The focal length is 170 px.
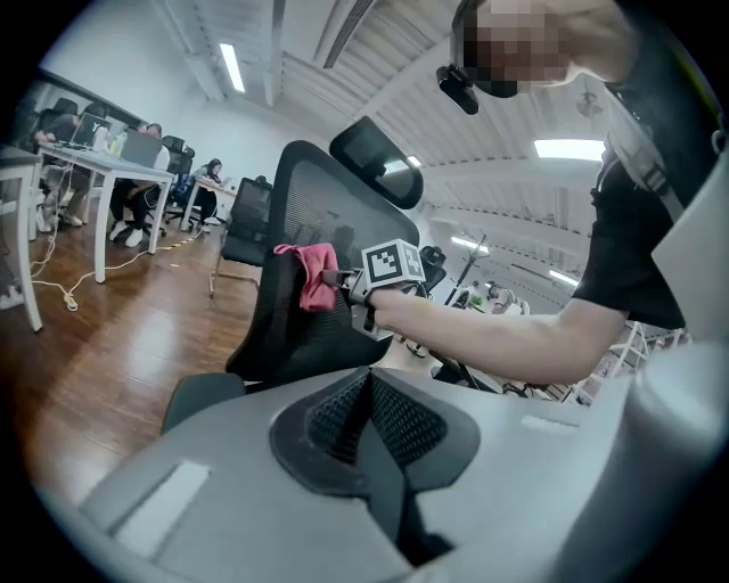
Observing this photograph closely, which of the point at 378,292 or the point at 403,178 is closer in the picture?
the point at 378,292

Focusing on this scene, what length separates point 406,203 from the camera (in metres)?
0.547

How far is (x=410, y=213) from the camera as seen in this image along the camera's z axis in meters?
4.514

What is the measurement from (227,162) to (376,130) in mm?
3959

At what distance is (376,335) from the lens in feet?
0.949

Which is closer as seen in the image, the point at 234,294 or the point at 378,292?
the point at 378,292

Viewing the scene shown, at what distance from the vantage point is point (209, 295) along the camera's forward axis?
3.349 feet

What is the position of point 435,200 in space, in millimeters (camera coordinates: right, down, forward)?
(1805, -2334, 4173)

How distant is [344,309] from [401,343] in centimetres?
196.4

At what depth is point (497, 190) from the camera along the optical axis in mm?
2402

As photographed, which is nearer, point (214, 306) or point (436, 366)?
point (214, 306)

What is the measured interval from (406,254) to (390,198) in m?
0.365

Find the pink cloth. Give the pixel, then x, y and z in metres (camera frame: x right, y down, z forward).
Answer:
[316,274], at (-0.105, -0.026, 0.337)

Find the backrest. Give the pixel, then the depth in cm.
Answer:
(309, 218), 34.3 cm

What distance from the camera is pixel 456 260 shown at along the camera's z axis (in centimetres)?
458.7

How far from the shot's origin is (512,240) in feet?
11.485

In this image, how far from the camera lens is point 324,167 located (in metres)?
0.343

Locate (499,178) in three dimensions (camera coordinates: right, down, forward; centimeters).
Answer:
(178.2, -149.4, 177.0)

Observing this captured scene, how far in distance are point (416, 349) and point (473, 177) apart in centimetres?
269.8
